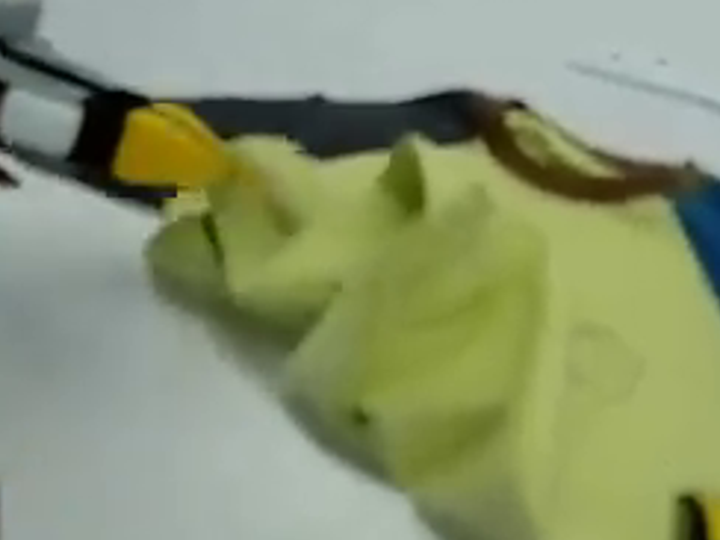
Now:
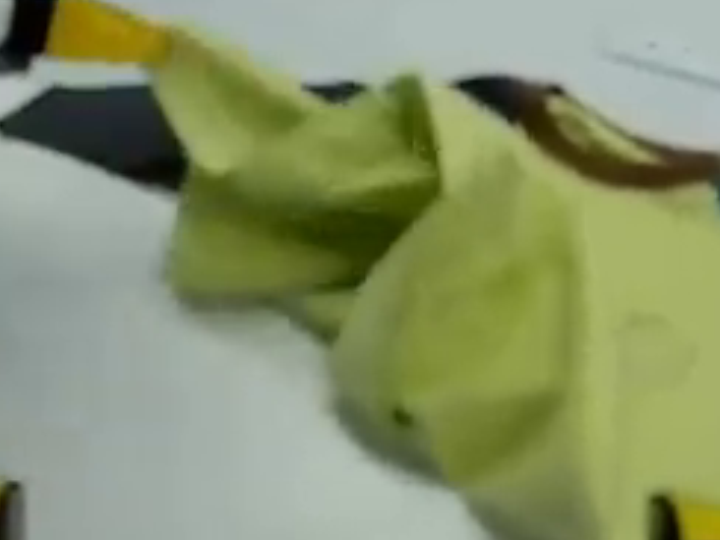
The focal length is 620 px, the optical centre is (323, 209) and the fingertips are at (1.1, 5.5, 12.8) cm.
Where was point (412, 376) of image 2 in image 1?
[373, 386]
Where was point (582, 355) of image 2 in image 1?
[536, 370]
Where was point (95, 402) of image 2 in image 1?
[72, 409]
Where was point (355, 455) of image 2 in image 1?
[316, 461]
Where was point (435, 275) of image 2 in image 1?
[403, 294]
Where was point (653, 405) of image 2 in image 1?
[602, 418]
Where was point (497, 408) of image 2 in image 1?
[452, 420]
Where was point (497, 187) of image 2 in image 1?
[467, 217]
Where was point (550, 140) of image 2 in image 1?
[507, 155]
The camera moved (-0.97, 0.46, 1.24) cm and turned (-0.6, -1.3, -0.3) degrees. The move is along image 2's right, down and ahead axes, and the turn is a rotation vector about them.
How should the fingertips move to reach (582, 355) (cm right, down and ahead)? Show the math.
Match in image 1: (536, 370)
Lens distortion: too large to triangulate
Depth ≈ 17.7 cm
Right of the camera ≈ 8.1 cm
Down from the camera ≈ 4.5 cm
From the fingertips = (right, down, depth) - fingertips = (8.1, 4.5, 17.7) - (1.1, 5.5, 12.8) = (7.0, -1.0, 4.9) cm
Would closing now pinch that exact spot? no
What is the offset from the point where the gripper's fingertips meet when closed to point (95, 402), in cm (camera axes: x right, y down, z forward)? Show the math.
Match in image 1: (72, 409)
Lens distortion: too large to triangulate
Depth ≈ 24.7 cm
Right of the camera ≈ -9.9 cm
Down from the camera ≈ 8.4 cm
From the fingertips = (right, down, depth) - fingertips = (-9.9, 8.4, 24.7) - (1.1, 5.5, 12.8) = (-11.0, 2.9, 11.9) cm
Would closing now pinch that exact spot? no
